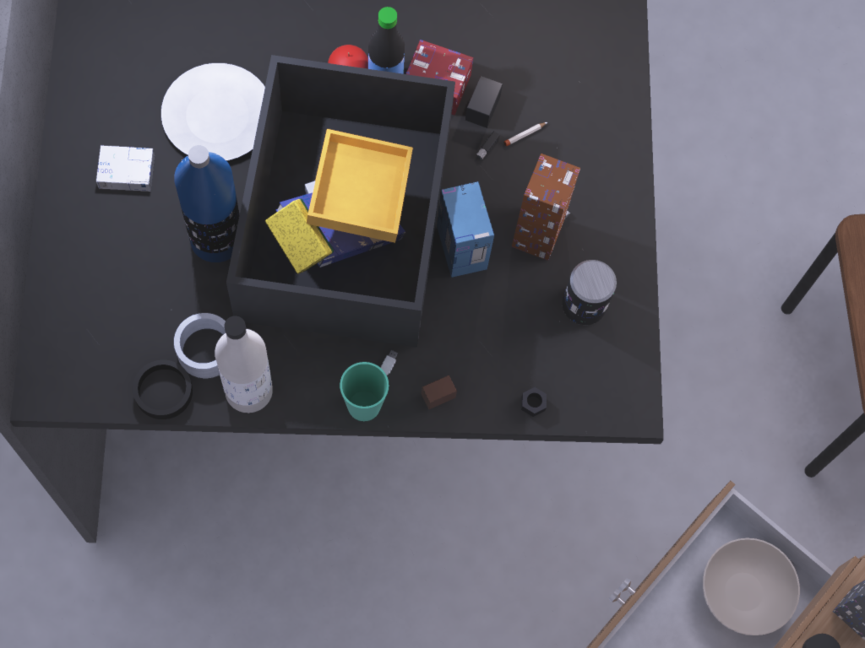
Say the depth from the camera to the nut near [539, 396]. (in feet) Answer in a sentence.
Measured from the camera, the nut near [539, 396] is 8.1 feet away.
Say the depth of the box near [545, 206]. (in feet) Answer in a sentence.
Measured from the camera, the box near [545, 206] is 7.8 feet away.
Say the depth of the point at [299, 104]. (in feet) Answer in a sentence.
Measured from the camera, the point at [299, 104] is 8.5 feet away.
